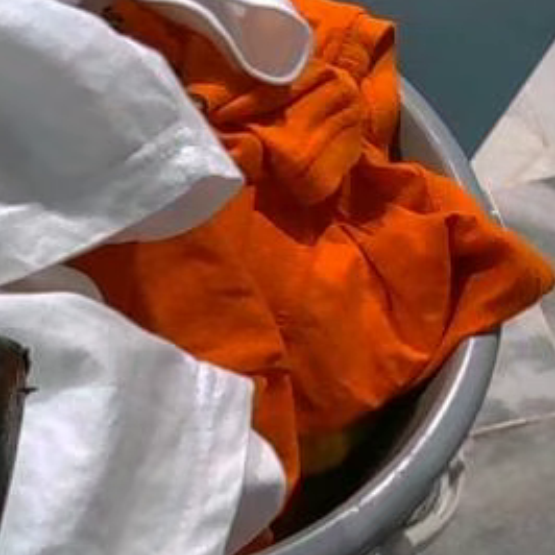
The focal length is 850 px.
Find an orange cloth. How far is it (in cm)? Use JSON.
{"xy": [334, 228], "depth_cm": 33.8}
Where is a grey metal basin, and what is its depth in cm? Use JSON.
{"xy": [407, 480], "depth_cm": 27.6}
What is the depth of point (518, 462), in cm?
92.7
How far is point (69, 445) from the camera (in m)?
0.20
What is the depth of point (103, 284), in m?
0.26
